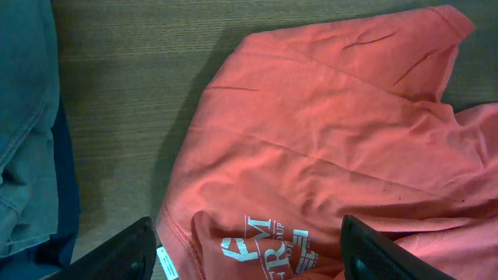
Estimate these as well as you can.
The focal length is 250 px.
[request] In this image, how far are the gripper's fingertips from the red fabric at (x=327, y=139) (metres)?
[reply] 0.192
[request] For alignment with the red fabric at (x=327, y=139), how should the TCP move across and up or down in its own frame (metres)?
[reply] 0.082 right, 0.043 down
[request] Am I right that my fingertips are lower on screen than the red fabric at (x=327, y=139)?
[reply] yes
